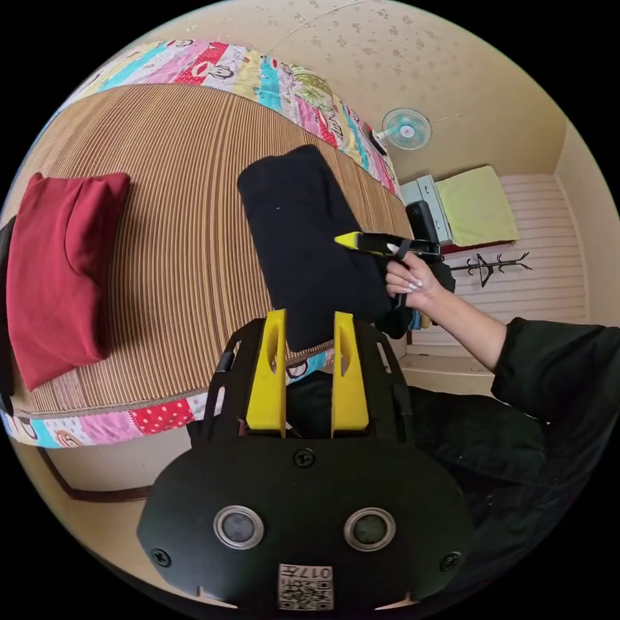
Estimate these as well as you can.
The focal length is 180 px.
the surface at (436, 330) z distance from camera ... 2.154 m
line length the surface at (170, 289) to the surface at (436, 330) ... 2.719 m
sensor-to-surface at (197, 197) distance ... 0.231 m
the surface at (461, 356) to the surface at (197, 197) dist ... 2.632 m
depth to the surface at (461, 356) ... 1.769 m
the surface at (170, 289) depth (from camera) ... 0.213 m
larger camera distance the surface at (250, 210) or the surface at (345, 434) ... the surface at (250, 210)
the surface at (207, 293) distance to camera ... 0.248 m
